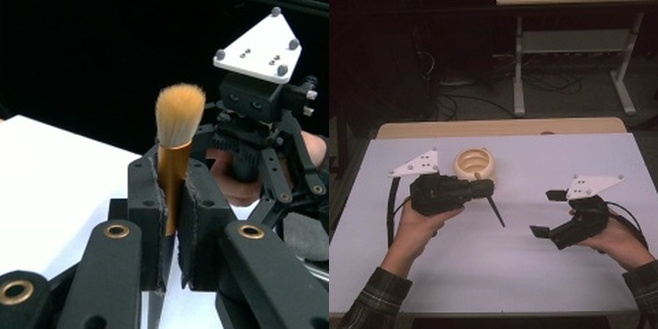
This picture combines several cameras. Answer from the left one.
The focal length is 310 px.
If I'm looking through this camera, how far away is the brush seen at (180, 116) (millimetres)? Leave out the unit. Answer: 79
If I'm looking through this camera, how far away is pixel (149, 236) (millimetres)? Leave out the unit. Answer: 80
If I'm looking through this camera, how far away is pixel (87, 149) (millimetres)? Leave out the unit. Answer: 536
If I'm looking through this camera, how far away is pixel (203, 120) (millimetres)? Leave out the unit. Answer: 274
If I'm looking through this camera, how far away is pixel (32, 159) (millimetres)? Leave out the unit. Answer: 468
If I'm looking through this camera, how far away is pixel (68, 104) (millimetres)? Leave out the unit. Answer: 1402
